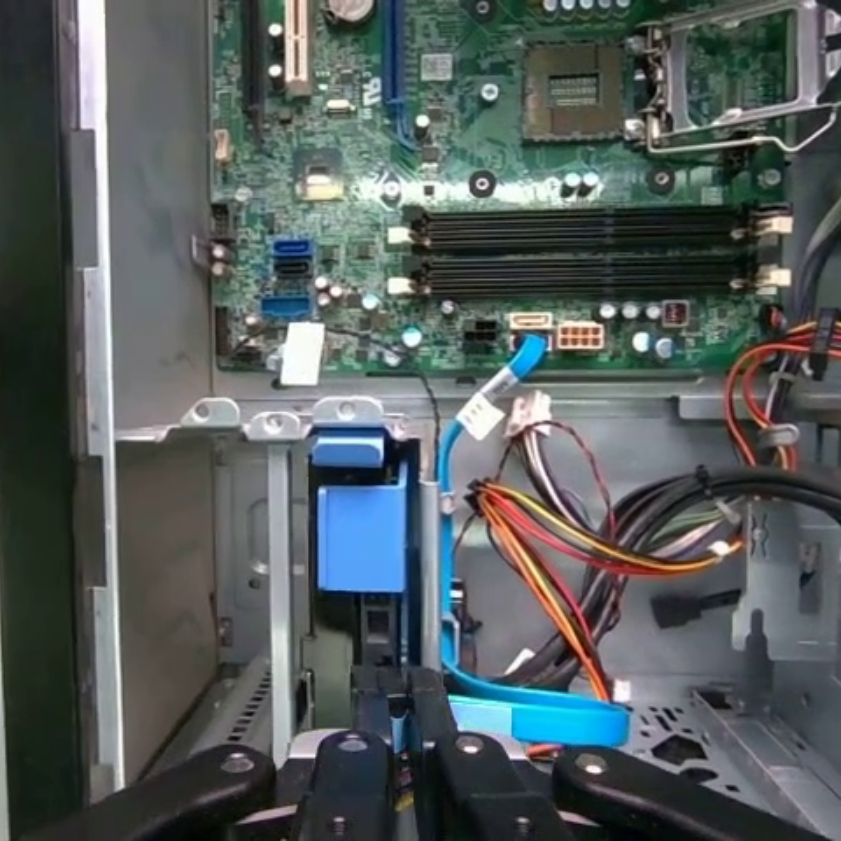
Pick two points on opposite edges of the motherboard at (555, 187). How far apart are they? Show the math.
Actual size: about 24.5 cm
Edge pixels: (212, 187), (785, 187)
Size in pixels = 785 - 212 = 573 px
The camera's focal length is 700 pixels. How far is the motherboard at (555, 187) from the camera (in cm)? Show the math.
Distance from the camera = focal length * actual size / size in pixels = 700 * 24.5 / 573 = 29.9 cm
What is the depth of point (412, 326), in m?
0.300
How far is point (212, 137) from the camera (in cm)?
30.6
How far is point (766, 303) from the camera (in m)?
0.285
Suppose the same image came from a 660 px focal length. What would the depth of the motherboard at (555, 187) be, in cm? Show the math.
Distance from the camera = focal length * actual size / size in pixels = 660 * 24.5 / 573 = 28.2 cm
